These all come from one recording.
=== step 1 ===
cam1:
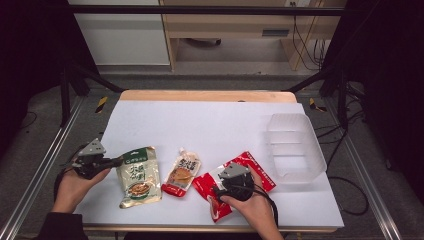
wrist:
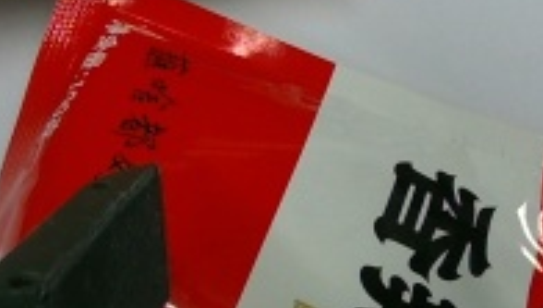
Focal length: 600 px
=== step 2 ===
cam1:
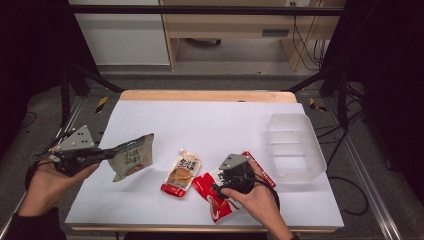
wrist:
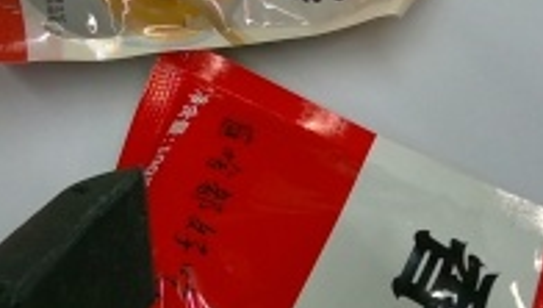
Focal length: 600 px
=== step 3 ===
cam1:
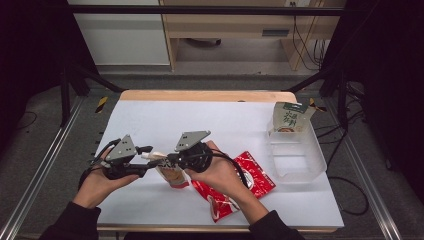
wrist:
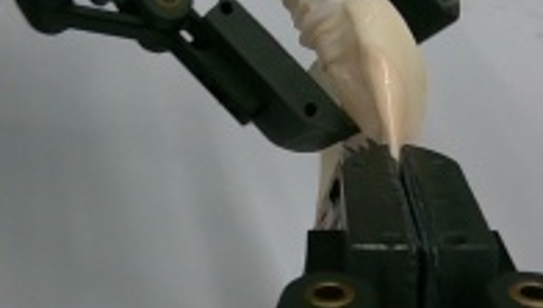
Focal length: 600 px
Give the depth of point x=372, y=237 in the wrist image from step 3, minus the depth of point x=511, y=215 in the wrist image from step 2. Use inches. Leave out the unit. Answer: -3.5
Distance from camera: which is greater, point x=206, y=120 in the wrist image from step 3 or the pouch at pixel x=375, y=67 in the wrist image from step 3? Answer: point x=206, y=120 in the wrist image from step 3
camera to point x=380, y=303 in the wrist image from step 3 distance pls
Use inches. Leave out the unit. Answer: 3.0
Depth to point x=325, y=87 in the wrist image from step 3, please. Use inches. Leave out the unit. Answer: 4.9
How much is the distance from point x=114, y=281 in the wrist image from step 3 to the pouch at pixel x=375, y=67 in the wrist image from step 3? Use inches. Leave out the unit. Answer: 7.5
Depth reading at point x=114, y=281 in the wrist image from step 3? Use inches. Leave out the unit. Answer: 10.4
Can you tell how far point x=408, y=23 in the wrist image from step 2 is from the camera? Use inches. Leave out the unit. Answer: 7.9
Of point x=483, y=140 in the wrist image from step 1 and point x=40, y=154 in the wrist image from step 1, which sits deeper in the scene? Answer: point x=483, y=140 in the wrist image from step 1
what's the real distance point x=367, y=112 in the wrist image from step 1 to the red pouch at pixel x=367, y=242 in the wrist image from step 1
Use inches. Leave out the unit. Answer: 1.4
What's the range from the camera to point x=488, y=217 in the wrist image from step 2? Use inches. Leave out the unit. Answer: 6.5
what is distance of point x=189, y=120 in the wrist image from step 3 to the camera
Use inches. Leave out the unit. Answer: 12.7
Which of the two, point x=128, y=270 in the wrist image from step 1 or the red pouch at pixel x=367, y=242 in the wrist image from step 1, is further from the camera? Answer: red pouch at pixel x=367, y=242 in the wrist image from step 1
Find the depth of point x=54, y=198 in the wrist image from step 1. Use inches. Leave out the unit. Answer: 4.4
